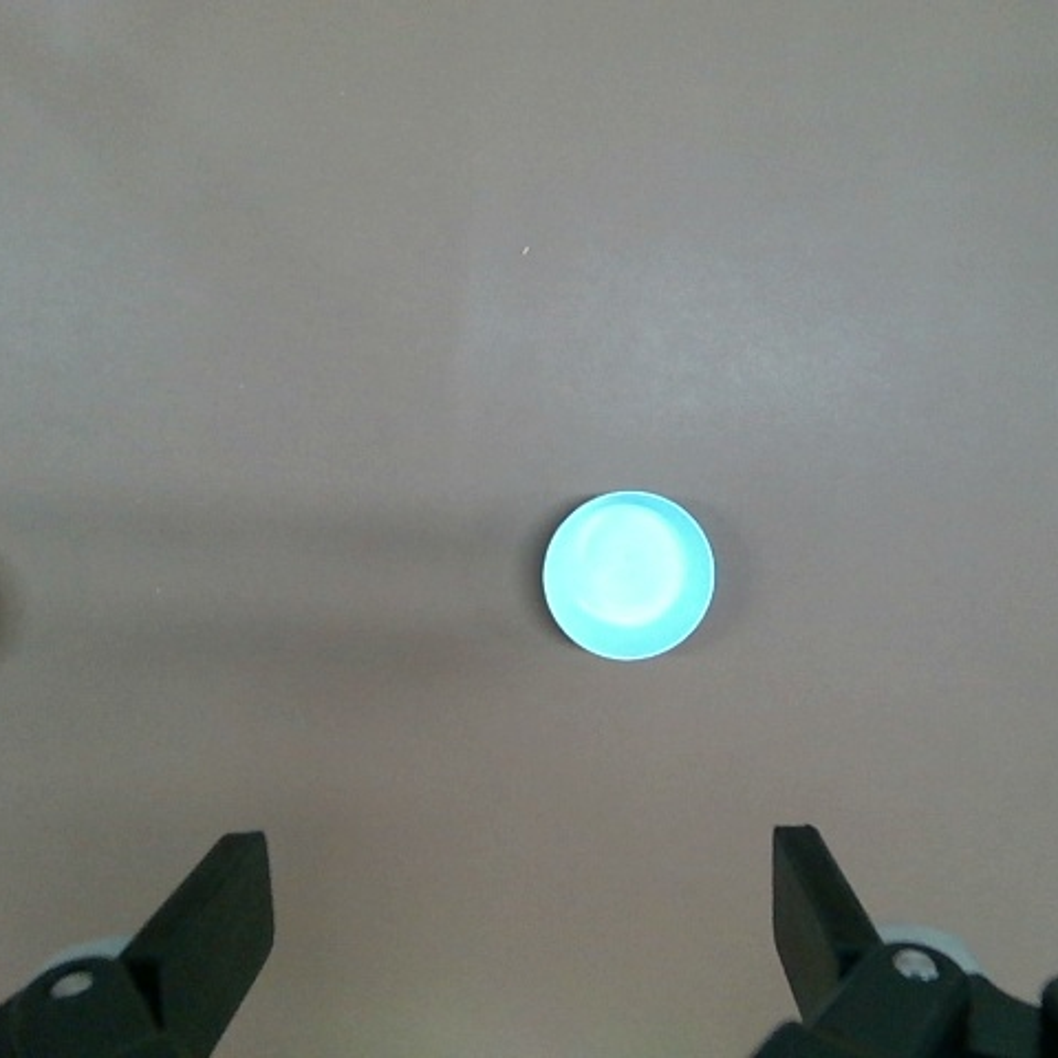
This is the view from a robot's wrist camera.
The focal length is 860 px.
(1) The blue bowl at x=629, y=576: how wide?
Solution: 4.9 inches.
